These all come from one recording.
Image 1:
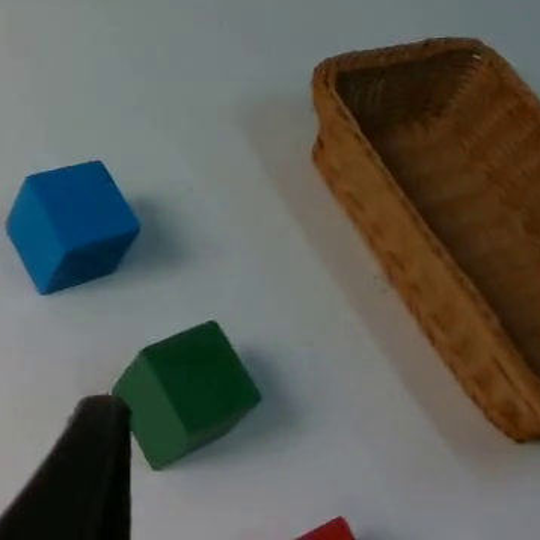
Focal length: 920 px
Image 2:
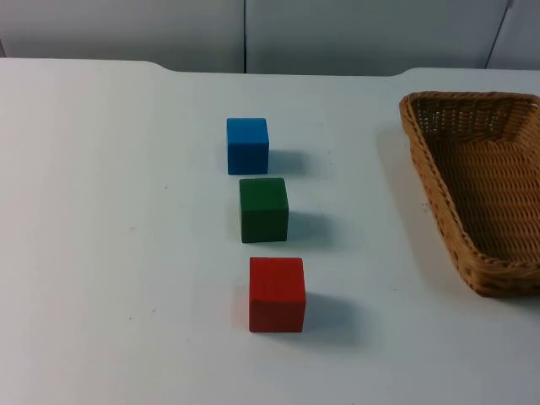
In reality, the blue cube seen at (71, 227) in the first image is 69 mm wide.
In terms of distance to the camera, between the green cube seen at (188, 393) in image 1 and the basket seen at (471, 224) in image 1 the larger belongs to the basket.
